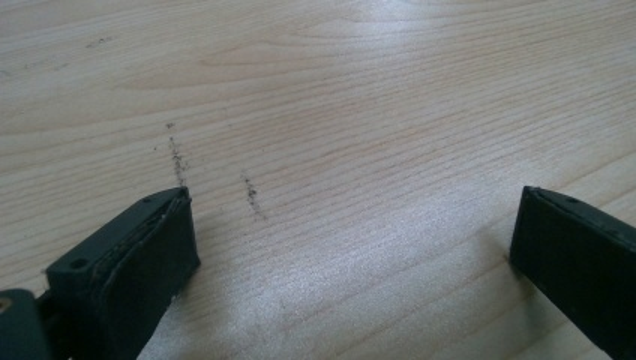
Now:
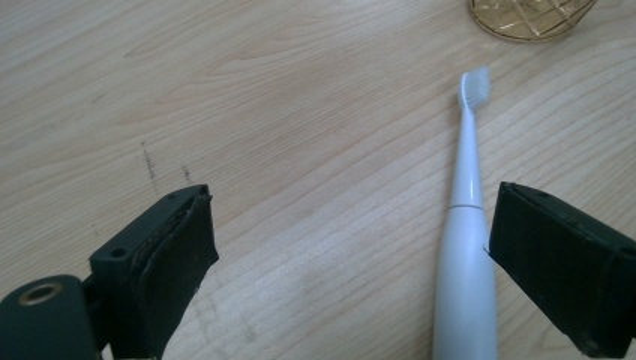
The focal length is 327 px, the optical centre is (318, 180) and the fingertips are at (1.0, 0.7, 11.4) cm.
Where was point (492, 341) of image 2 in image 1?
out of view
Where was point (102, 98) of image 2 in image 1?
[108, 42]
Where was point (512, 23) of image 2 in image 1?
out of view
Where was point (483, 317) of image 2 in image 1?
out of view
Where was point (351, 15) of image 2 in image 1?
out of view
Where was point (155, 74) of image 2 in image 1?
[202, 21]
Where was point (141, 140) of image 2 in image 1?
[167, 120]
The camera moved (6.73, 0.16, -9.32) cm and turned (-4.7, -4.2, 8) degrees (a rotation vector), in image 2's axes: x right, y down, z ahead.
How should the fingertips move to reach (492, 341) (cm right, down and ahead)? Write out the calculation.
In image 1: out of view, so can't triangulate
Estimated depth ~ 13.3 cm
Right of the camera = (x - centre x) * depth / focal length = (492 - 318) * 13.3 / 327 = 7.1 cm
Down from the camera = (y - centre y) * depth / focal length = (341 - 180) * 13.3 / 327 = 6.5 cm
Offset = (right, down, depth) - fingertips = (7.1, 6.5, 13.3) - (1.0, 0.7, 11.4) = (6.1, 5.8, 1.9) cm
Between the fingers? no
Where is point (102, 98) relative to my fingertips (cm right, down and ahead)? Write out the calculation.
In image 1: (108, 42)
Lens distortion: small
Without the rotation = (108, 42) rotated by (4.7, 4.2, -8) degrees = (115, 46)
Shift in y = 46 - 98 = -52 px
Pixels from centre = 46 - 180 = -134 px
Depth = (focal length * move down - pixels from centre * move ahead) / shift = (327 * 0.16 - (-134) * (-9.32)) / (-52) = (52.32 - 1248.88) / (-52) = -1196.56 / (-52) = 23.0 cm
Right of the camera ~ -15.3 cm
Down from the camera ~ -5.9 cm
Offset = (right, down, depth) - fingertips = (-15.3, -5.9, 23.0) - (1.0, 0.7, 11.4) = (-16.3, -6.6, 11.6) cm
Between the fingers? no
